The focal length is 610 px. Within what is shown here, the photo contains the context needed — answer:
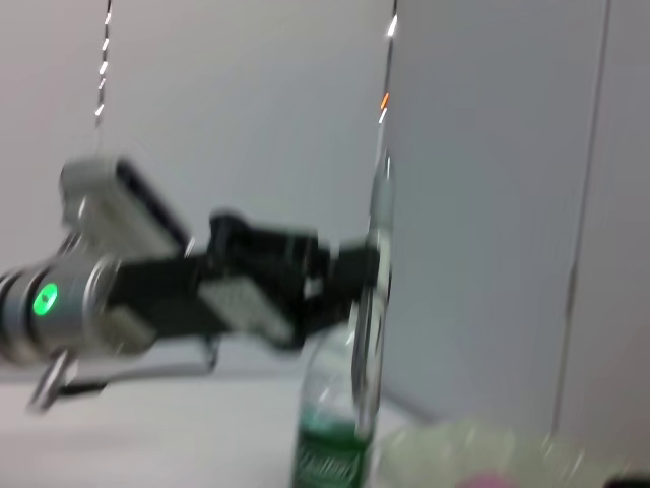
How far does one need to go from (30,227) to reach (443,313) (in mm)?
514

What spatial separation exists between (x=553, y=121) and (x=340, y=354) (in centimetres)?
35.7

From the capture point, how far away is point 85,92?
76.2 centimetres

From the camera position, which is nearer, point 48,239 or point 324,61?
point 48,239

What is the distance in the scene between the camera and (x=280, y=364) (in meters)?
0.915

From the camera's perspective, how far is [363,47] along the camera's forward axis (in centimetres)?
92.0

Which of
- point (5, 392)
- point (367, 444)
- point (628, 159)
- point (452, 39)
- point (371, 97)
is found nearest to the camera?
point (367, 444)

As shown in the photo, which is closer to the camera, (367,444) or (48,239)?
(367,444)

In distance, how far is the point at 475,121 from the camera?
74.9 centimetres

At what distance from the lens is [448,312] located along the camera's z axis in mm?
767

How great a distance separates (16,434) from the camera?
58.7 cm

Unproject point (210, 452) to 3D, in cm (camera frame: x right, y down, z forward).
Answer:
(-11.8, 20.2, 60.2)

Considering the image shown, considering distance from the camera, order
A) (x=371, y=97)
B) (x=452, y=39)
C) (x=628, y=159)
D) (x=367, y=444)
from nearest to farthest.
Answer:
(x=367, y=444) < (x=628, y=159) < (x=452, y=39) < (x=371, y=97)

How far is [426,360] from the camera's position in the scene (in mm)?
800

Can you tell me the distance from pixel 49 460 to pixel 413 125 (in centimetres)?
60.6

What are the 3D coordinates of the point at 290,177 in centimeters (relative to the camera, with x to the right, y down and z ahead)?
(-5.9, -9.9, 89.1)

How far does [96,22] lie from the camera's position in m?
0.759

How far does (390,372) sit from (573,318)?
329 mm

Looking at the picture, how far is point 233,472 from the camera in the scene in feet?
1.840

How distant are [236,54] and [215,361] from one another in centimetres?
42.4

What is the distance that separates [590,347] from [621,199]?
0.139 meters

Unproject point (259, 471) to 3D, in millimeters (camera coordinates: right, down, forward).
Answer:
(-67, 208, 571)

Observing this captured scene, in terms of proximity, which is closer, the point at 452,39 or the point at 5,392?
the point at 5,392
